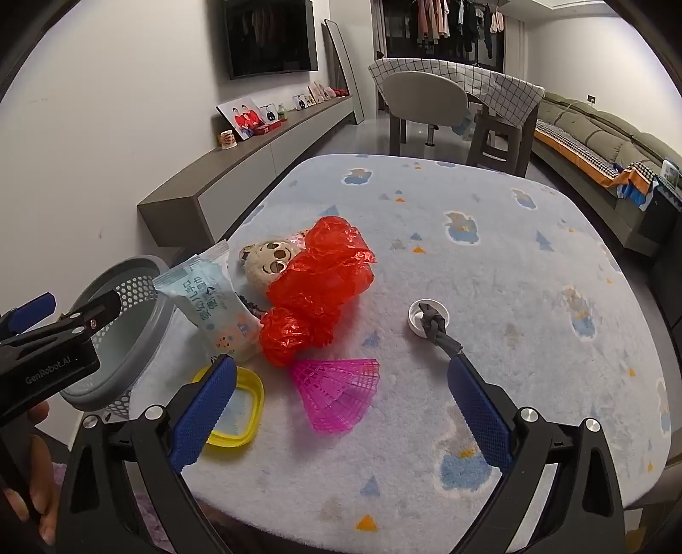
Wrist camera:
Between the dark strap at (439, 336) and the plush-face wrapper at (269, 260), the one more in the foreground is the dark strap.
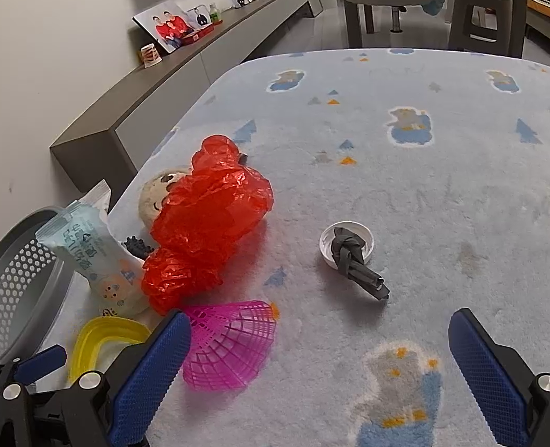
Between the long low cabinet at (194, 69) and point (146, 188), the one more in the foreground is point (146, 188).
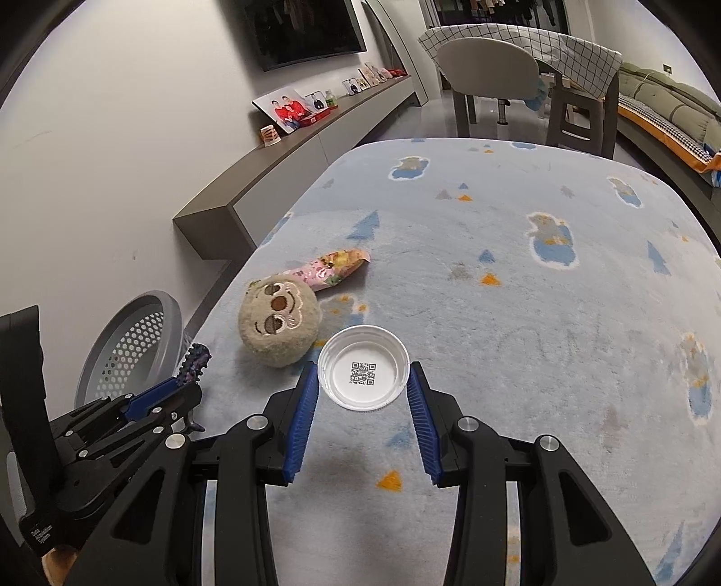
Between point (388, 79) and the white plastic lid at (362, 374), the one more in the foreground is the white plastic lid at (362, 374).
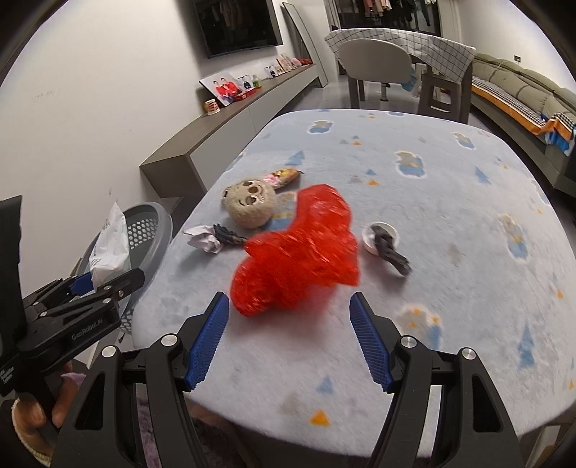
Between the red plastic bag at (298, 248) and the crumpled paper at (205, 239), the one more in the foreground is the red plastic bag.
